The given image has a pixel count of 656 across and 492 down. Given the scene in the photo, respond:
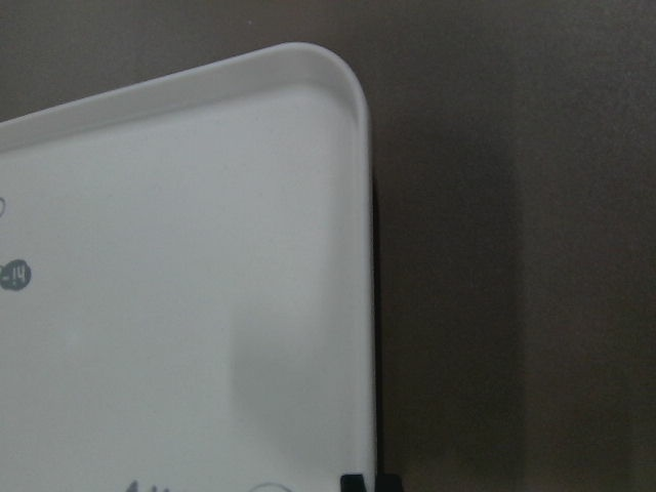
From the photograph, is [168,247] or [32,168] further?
[32,168]

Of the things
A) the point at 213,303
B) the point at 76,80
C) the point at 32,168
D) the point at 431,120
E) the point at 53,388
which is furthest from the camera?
the point at 76,80

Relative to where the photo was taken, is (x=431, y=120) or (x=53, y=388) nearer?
(x=431, y=120)

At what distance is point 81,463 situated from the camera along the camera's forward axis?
215mm

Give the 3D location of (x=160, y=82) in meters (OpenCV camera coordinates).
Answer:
(-0.080, -0.077, 0.225)

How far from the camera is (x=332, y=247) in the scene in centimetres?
18.7

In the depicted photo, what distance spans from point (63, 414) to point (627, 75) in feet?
0.893

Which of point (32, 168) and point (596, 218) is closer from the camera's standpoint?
point (596, 218)

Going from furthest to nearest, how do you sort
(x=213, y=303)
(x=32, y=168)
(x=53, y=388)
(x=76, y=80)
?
(x=76, y=80) → (x=32, y=168) → (x=53, y=388) → (x=213, y=303)

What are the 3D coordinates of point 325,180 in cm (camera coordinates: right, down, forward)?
(-0.2, -2.6, 19.4)

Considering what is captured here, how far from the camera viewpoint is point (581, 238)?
154mm

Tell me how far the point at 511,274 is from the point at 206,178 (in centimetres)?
13.8

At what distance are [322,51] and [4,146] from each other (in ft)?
0.684

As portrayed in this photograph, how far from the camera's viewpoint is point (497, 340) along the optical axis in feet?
0.532

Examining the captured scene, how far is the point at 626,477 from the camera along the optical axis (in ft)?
0.460

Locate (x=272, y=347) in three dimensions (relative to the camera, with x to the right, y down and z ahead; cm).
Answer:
(-2.3, 4.1, 19.0)

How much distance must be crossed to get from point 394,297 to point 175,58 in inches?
7.06

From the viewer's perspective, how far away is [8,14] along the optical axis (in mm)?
353

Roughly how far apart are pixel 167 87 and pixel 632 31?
0.627 feet

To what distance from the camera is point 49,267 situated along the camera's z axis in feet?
0.813

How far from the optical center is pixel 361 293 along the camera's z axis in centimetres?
17.4

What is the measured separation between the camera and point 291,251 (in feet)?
0.638

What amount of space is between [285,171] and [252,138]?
0.025 meters
